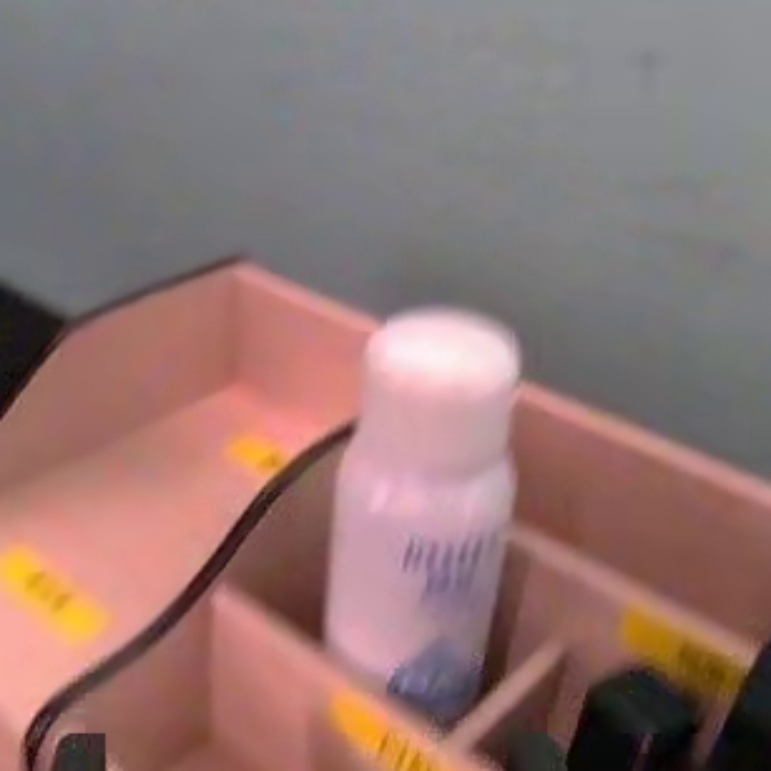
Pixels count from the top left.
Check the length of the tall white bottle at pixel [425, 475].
99 mm
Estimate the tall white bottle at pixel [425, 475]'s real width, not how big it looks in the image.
40 mm
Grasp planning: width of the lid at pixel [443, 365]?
32 mm
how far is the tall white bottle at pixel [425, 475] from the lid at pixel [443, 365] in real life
26 mm
